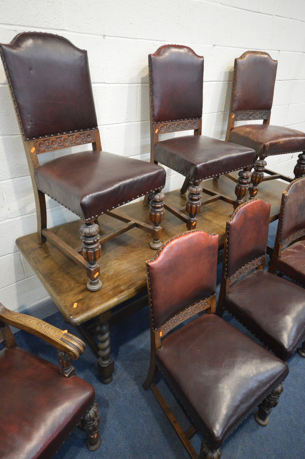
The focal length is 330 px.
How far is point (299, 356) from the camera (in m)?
1.66
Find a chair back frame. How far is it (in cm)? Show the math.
Location: (167, 124)
Opposite edges: (148, 55), (157, 162)
Size in pixels = √((157 − 148)² + (162 − 55)²) = 107 px
Real size ≈ 59.0 cm
Depth = focal length × real size / size in pixels = 330 × 59.0 / 107 = 182.0 cm
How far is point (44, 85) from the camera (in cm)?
131.4
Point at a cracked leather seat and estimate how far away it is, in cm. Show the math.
Location: (101, 183)
Opposite edges: (35, 182), (165, 178)
Size in pixels = √((165 − 35)² + (182 − 178)²) = 130 px
Real size ≈ 50.7 cm
Depth = focal length × real size / size in pixels = 330 × 50.7 / 130 = 128.7 cm
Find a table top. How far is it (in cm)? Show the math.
Location: (124, 251)
Opposite edges: (45, 286), (286, 183)
Size in pixels = √((286 − 45)² + (286 − 183)²) = 262 px
Real size ≈ 121.2 cm
Depth = focal length × real size / size in pixels = 330 × 121.2 / 262 = 152.7 cm
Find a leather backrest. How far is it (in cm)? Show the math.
Location: (182, 274)
Opposite edges: (152, 324), (207, 234)
Size in pixels = √((207 − 152)² + (324 − 234)²) = 105 px
Real size ≈ 38.8 cm
Depth = focal length × real size / size in pixels = 330 × 38.8 / 105 = 121.9 cm
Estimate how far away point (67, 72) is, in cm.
136.4
